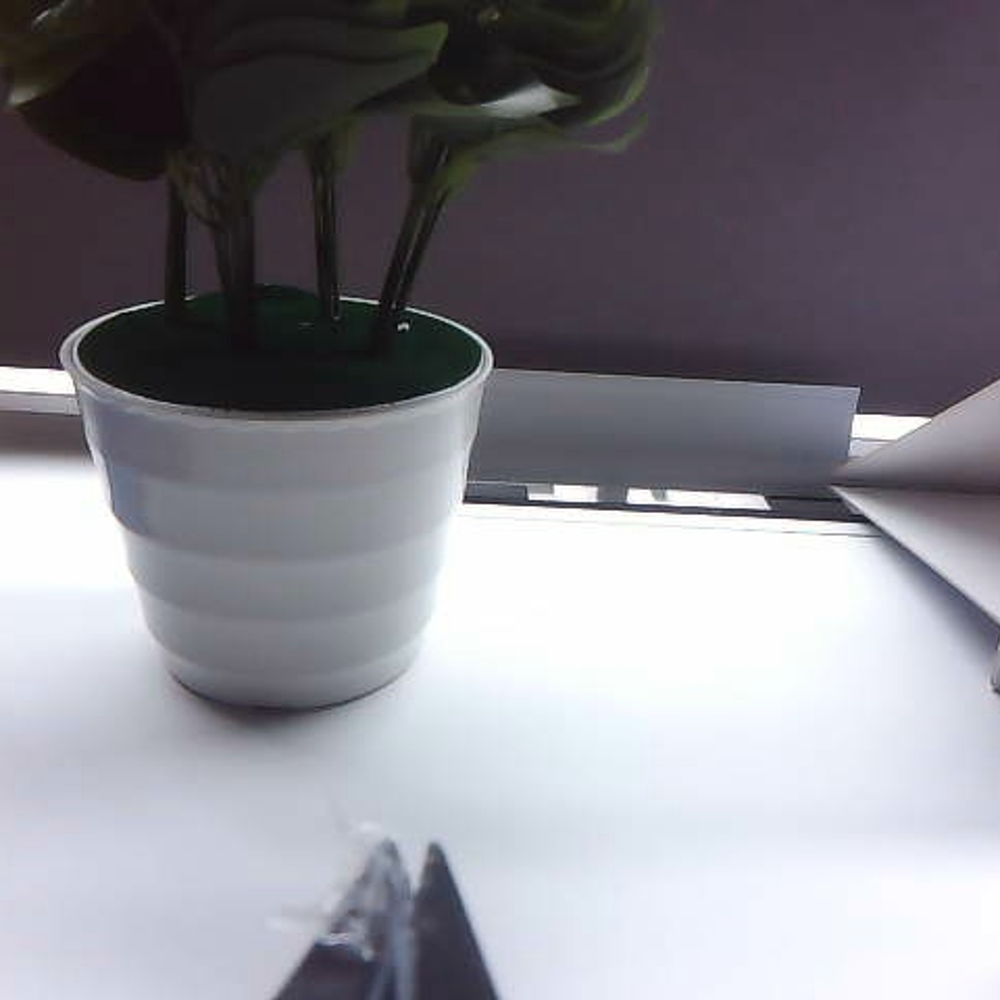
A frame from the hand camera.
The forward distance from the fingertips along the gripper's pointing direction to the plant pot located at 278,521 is 214 mm.
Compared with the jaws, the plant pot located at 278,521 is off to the left.
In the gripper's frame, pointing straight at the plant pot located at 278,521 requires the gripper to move down.
